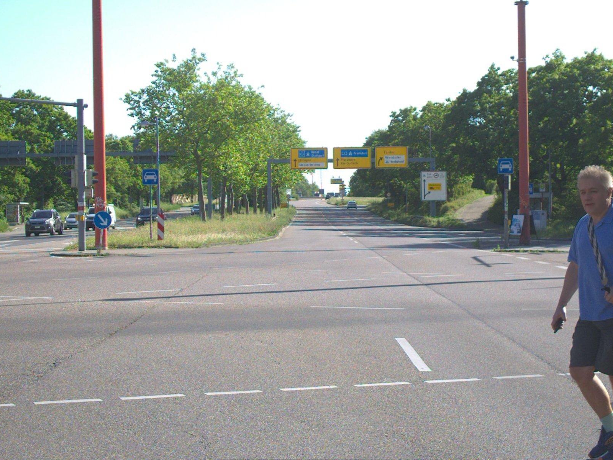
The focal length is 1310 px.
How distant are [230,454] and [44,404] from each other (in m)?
2.63

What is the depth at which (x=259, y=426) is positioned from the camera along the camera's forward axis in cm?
957

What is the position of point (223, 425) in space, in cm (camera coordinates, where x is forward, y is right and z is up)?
(961, -60, -142)

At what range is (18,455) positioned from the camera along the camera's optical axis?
838 centimetres

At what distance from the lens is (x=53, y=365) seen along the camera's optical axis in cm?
1296

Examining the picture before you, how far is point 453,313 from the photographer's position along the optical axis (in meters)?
19.2

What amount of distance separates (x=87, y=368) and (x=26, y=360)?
851mm

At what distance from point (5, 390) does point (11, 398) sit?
1.98 ft

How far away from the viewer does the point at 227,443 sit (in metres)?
8.90

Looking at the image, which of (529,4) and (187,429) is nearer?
(187,429)

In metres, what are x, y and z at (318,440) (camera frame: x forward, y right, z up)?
(9.01, 0.08, -1.43)

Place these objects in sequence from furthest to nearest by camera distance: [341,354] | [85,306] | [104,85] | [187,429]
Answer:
[104,85] > [85,306] > [341,354] > [187,429]

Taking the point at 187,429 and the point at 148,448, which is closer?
the point at 148,448

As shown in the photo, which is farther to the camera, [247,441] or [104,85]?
[104,85]

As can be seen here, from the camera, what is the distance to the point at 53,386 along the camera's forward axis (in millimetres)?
11520

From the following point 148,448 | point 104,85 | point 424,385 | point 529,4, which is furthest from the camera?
point 529,4

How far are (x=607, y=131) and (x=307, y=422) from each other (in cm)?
6625

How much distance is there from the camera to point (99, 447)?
8.69 meters

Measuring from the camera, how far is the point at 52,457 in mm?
8515

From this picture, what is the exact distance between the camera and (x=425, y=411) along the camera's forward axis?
10274 millimetres

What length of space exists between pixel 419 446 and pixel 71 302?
13.2m

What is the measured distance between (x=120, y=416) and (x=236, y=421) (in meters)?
0.90

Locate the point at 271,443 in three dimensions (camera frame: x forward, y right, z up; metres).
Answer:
(8.86, -0.23, -1.43)
